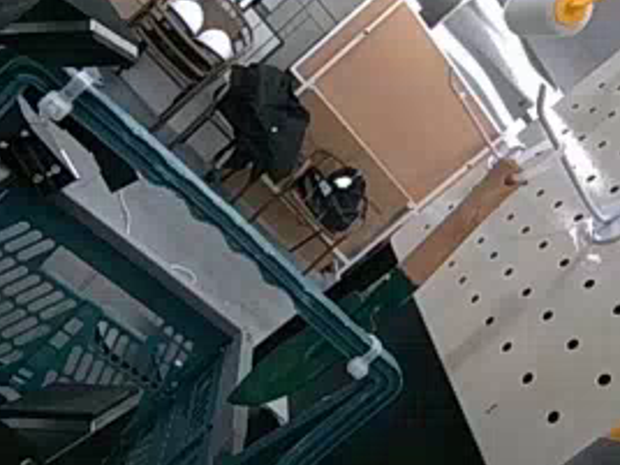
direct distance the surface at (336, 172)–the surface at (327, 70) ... 2 feet
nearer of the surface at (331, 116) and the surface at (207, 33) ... the surface at (207, 33)
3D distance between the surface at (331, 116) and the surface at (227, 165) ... 3 feet
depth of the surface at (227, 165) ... 11 feet
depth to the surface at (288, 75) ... 11 feet
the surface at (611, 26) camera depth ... 11 feet
